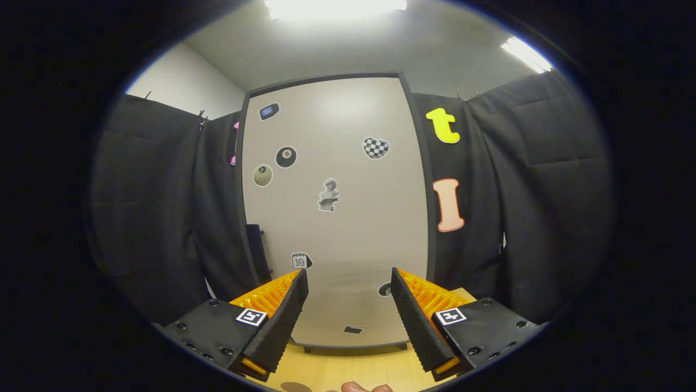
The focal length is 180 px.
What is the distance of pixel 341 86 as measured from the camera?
0.991 ft

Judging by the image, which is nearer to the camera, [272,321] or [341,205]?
[272,321]

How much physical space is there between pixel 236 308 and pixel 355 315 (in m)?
0.360

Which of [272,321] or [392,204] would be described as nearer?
[272,321]

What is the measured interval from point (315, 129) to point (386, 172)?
0.539 ft

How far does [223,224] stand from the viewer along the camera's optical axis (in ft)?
2.660

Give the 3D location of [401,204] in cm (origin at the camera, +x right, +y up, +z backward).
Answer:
(9.3, -1.0, -30.2)

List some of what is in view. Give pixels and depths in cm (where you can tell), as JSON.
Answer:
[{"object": "handle", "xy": [256, 250], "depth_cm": 27.7}, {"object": "door", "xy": [336, 228], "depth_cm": 31.1}, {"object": "table", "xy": [348, 370]}]

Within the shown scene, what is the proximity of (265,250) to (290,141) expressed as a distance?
0.253 metres

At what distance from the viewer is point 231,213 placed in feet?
2.739

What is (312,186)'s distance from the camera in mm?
310

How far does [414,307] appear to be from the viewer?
78 mm

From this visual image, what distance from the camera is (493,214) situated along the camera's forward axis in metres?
0.666

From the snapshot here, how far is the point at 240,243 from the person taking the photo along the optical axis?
835mm

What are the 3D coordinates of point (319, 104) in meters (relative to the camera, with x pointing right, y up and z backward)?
(-0.061, 0.224, -0.305)

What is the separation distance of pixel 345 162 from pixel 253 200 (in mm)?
200

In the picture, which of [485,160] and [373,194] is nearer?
[373,194]

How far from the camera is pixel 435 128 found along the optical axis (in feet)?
2.953
